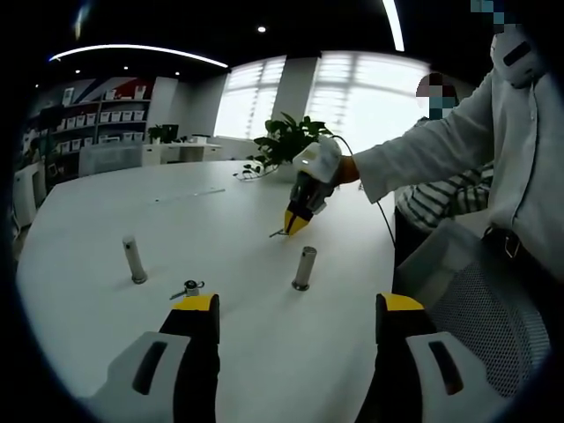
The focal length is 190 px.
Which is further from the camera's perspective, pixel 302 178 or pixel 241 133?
pixel 241 133

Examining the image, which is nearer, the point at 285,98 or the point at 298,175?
the point at 298,175

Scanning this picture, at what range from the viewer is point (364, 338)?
184 millimetres

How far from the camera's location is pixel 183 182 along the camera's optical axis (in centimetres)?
62.0

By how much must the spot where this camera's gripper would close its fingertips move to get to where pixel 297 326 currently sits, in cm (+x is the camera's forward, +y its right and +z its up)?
(7.8, -0.1, -7.5)

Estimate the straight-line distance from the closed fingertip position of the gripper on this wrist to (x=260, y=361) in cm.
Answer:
9.8

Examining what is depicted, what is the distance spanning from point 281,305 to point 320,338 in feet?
0.22

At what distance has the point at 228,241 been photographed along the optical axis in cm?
33.9

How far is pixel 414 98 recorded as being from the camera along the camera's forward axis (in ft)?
5.75

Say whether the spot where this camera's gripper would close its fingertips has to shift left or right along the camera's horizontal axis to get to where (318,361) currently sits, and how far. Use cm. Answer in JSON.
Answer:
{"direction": "right", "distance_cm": 2.1}

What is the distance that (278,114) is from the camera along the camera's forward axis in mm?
2801

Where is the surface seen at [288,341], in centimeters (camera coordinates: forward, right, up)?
(17.1, -0.7, -14.0)

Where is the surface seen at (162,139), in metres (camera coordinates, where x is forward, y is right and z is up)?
(2.501, -2.360, 1.338)

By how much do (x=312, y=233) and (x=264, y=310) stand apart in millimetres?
266

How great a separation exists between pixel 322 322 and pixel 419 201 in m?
0.70

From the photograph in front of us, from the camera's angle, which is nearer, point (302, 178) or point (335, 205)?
point (302, 178)

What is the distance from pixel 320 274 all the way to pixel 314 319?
0.10 meters

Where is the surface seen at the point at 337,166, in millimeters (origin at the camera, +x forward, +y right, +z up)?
(315, 76, 86)

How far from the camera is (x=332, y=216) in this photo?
598mm

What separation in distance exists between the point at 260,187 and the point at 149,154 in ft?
7.97

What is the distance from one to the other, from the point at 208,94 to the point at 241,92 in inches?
50.16

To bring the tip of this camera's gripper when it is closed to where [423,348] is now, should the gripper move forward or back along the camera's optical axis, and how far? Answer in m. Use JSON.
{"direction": "back", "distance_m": 0.069}

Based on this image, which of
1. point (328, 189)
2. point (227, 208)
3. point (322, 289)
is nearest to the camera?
point (322, 289)

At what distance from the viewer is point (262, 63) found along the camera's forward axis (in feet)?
9.35

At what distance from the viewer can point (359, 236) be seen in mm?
489

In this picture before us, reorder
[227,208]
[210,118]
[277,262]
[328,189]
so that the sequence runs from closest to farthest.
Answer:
[277,262], [328,189], [227,208], [210,118]

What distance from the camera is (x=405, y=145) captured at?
1.000 feet
